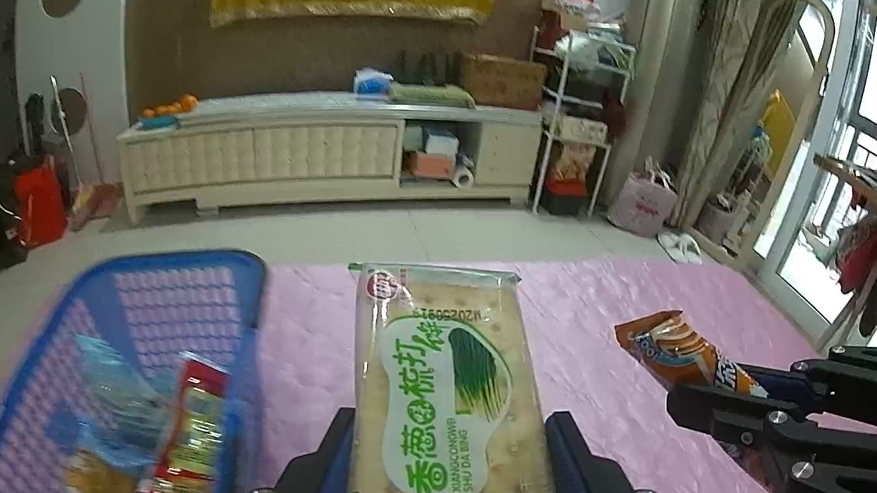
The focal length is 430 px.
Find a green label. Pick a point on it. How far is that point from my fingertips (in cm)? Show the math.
Where the fingertips would meet: pixel (451, 418), depth ≈ 13.1 cm
Green label: pixel (450, 380), depth ≈ 13.2 cm
Ahead = object depth - fingertip depth = 13.2 - 13.1 = 0.1 cm
Right of the fingertips ≈ -0.1 cm
Down from the fingertips ≈ -1.2 cm
Distance = sqrt(ahead^2 + right^2 + down^2) = sqrt(0.1^2 + (-0.1)^2 + (-1.2)^2) = 1.2 cm
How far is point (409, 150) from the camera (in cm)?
159.6
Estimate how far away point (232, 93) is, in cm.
148.5
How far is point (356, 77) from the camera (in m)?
1.472
